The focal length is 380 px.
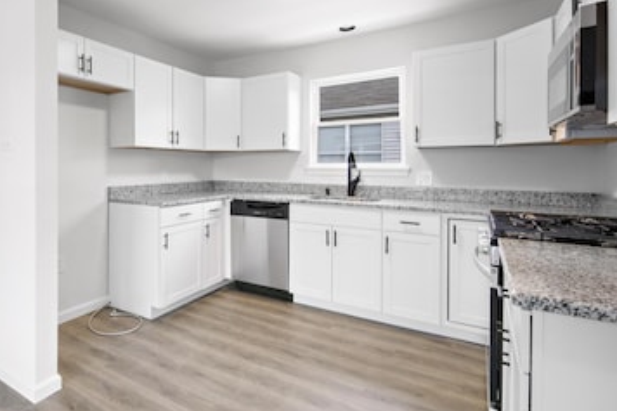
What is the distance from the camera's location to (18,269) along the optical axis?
1.86m

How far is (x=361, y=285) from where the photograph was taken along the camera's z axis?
332cm

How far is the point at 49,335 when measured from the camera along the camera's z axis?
1.93 metres

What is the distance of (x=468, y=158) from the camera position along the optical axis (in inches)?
139

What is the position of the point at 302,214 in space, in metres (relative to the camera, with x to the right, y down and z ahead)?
(-0.11, 0.05, 3.45)

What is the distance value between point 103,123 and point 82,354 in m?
1.83

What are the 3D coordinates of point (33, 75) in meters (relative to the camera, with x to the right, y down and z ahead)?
(-1.45, -0.68, 1.67)

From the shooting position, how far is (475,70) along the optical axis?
10.2ft

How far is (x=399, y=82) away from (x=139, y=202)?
8.54 feet

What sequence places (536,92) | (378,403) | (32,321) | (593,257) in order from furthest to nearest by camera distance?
(536,92), (378,403), (32,321), (593,257)

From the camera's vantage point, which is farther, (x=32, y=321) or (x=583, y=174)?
(x=583, y=174)

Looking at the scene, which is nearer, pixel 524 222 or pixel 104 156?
pixel 524 222

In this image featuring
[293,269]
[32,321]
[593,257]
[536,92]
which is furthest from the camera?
[293,269]

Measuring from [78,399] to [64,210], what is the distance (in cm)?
142

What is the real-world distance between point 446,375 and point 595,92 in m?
1.75

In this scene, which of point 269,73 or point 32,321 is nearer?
point 32,321

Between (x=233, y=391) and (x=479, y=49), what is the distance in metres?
2.90

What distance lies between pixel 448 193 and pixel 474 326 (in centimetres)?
109

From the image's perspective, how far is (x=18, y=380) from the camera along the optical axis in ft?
6.37

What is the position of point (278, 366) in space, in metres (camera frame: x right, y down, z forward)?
(-0.23, 0.98, 2.51)

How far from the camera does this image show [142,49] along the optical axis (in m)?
3.34

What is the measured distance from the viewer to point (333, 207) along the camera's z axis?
334 centimetres

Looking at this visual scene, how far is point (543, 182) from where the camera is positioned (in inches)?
131
